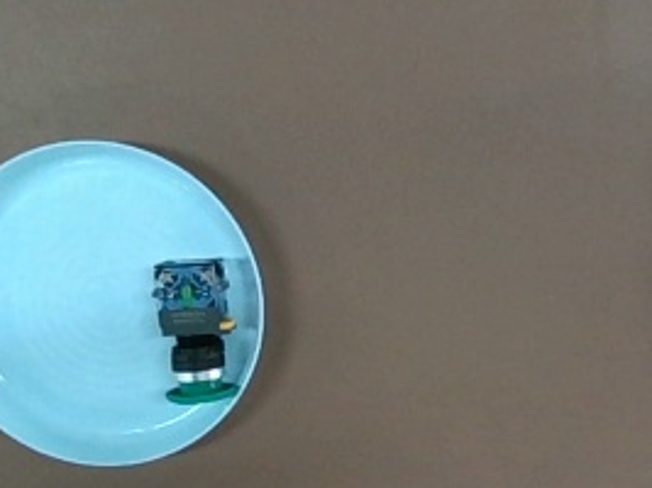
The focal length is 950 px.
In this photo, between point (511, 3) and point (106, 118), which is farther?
point (106, 118)

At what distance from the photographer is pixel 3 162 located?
55.6 cm

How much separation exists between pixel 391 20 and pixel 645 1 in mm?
137

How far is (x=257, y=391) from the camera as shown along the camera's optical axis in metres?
0.55

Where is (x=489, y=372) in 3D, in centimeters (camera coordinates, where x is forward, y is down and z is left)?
(53.4, 7.4, -9.4)

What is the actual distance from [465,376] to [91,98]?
10.20 inches

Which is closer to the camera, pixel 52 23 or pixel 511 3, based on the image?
pixel 511 3

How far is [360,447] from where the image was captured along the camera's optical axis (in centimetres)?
55.0

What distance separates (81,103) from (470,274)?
0.23 m

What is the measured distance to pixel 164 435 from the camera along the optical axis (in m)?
0.56

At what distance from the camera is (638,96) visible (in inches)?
19.81

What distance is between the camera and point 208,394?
53.4 cm

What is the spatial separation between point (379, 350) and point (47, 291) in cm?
19.2

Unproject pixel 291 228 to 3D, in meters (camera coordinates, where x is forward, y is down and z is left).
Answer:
(0.538, -0.008, 0.018)

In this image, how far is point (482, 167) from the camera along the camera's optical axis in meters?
0.52

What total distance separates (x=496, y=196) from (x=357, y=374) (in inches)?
5.09

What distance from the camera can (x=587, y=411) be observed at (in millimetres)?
529

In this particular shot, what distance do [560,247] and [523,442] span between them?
0.12 meters

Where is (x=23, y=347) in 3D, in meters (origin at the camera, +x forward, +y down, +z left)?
(0.566, 0.060, 0.172)

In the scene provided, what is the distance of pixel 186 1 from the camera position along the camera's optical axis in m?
0.53
